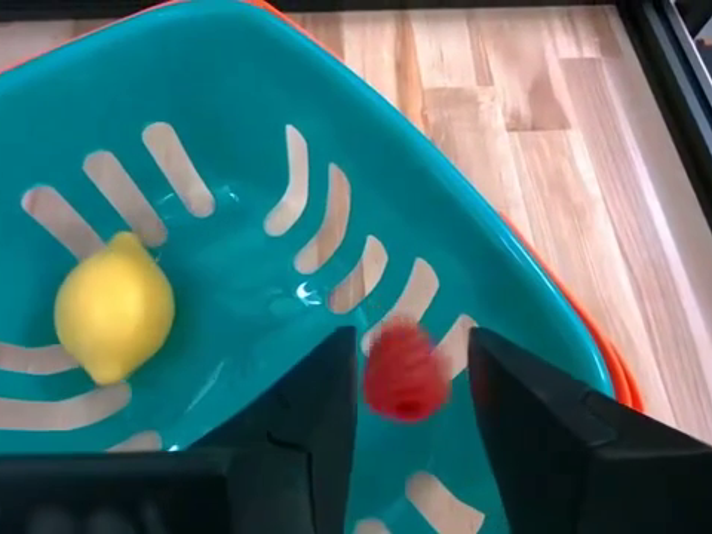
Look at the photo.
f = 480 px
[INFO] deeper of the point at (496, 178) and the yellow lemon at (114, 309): The point at (496, 178)
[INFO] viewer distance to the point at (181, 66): 189 mm
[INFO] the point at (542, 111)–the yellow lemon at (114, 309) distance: 245 mm
